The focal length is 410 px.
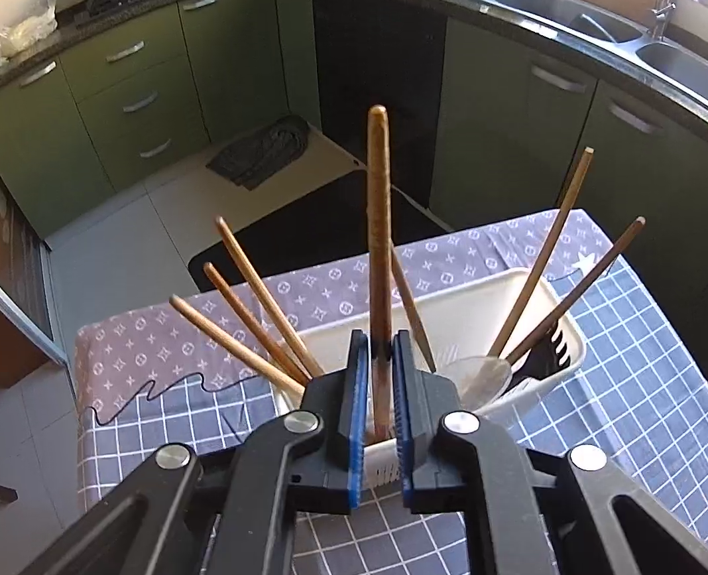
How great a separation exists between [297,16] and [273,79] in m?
0.370

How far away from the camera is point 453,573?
23.9 cm

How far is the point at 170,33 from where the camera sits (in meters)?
1.155

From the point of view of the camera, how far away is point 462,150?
3.384 ft

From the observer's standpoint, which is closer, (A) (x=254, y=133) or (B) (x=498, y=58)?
(B) (x=498, y=58)

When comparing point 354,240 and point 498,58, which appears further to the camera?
point 354,240

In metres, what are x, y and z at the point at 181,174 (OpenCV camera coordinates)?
(-0.771, -0.481, 1.648)

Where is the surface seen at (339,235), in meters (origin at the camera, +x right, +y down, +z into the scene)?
(-0.049, -0.179, 1.390)

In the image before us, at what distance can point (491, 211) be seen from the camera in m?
1.077

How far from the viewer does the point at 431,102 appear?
39.94 inches

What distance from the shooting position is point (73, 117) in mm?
1129

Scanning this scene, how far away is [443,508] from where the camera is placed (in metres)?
0.071

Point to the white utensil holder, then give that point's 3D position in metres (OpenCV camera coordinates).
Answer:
[441, 314], at (0.044, 0.014, 0.204)

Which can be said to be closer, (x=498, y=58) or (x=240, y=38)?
(x=498, y=58)

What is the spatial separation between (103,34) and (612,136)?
1.518 meters

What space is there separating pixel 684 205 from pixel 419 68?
0.747 meters

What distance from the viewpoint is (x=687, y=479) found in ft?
0.803

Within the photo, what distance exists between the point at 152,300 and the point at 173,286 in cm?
8.9
